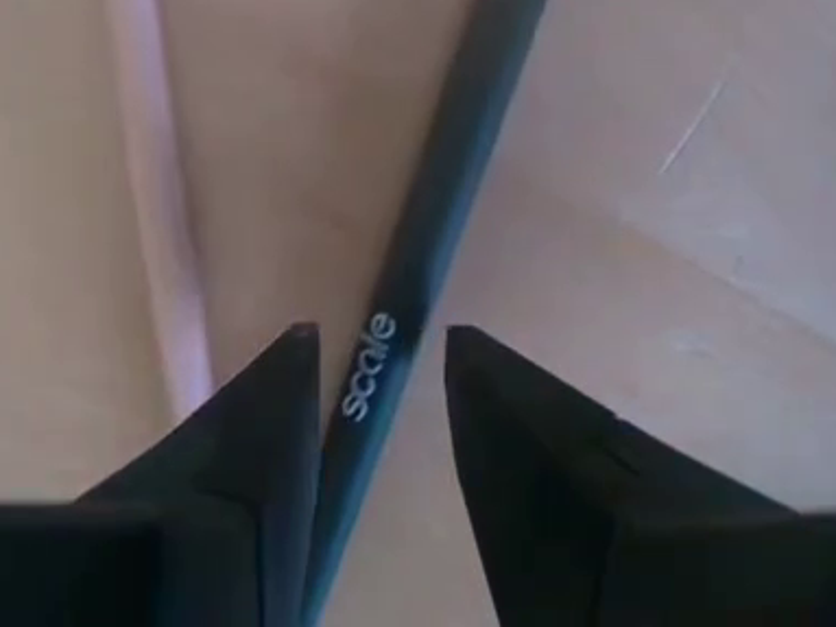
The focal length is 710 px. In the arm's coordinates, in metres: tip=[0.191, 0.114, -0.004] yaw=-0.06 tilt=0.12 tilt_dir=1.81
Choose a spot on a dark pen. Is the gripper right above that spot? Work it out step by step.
Dark pen: pixel (424, 202)
Spot straight below the gripper: (390, 340)
Offset right in the image ≈ 0.005 m
Offset up in the image ≈ 0.022 m
Image right, in the arm's axes = (cos(yaw), sin(yaw)) = (cos(-0.06), sin(-0.06)) = (0.998, -0.060)
Image up, in the arm's axes = (-sin(yaw), cos(yaw)) = (0.060, 0.998)
Move = offset right × image right + offset up × image up = 0.005 × (0.998, -0.060) + 0.022 × (0.060, 0.998) = (0.006, 0.022) m
Goal = tip + move = (0.191, 0.114) + (0.006, 0.022) = (0.197, 0.136) m
Length of the move = √(0.006² + 0.022²) = 0.023 m
Lined up (within 0.02 m)? 0.023 ≥ 0.02, so no
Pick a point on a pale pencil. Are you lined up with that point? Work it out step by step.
Pale pencil: pixel (153, 127)
Spot straight below the gripper: (390, 340)
Offset right in the image ≈ -0.038 m
Offset up in the image ≈ 0.034 m
Image right, in the arm's axes = (cos(yaw), sin(yaw)) = (cos(-0.06), sin(-0.06)) = (0.998, -0.060)
Image up, in the arm's axes = (-sin(yaw), cos(yaw)) = (0.060, 0.998)
Move = offset right × image right + offset up × image up = -0.038 × (0.998, -0.060) + 0.034 × (0.060, 0.998) = (-0.036, 0.036) m
Goal = tip + move = (0.191, 0.114) + (-0.036, 0.036) = (0.155, 0.150) m
Length of the move = √((-0.036)² + 0.036²) = 0.051 m
Lined up (within 0.02 m)? 0.051 ≥ 0.02, so no
